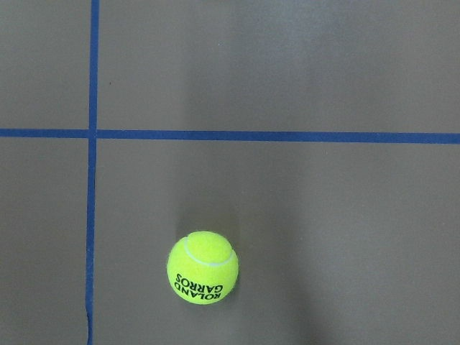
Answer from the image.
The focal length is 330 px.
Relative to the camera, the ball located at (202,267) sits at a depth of 0.298 m.
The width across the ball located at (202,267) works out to 0.068 m.
